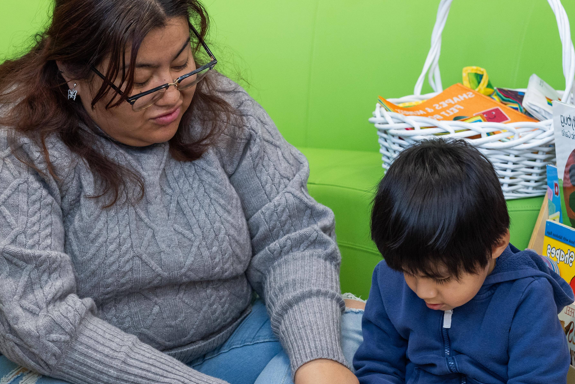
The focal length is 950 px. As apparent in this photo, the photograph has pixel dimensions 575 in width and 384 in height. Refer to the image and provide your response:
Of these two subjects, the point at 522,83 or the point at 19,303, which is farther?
the point at 522,83

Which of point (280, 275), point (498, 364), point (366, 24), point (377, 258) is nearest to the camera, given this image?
point (498, 364)

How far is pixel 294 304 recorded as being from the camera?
164cm

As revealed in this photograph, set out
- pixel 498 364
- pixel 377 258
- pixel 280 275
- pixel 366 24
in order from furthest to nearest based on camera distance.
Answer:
pixel 366 24, pixel 377 258, pixel 280 275, pixel 498 364

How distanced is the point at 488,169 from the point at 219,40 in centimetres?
130

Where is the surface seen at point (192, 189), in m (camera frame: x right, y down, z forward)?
(-0.16, 0.00, 1.61)

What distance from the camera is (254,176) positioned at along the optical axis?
1706 millimetres

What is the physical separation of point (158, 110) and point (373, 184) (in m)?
0.71

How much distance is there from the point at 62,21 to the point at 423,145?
0.57 m

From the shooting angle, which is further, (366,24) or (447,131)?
(366,24)

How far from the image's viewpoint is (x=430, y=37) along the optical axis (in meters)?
2.47

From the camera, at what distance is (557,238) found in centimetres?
159

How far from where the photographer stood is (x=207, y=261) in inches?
62.9

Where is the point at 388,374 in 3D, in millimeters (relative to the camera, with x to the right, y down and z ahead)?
(161, 292, 1507)

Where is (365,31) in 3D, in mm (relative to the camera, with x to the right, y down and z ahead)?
(199, -407, 2484)

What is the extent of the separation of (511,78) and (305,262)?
931 millimetres

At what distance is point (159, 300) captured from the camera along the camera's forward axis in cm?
159

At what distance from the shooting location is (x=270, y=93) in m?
2.52

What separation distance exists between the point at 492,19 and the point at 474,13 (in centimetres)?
5

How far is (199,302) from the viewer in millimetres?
1626

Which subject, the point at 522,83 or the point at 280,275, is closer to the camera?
the point at 280,275

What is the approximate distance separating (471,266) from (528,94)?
691 mm

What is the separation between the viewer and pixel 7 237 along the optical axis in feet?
4.71
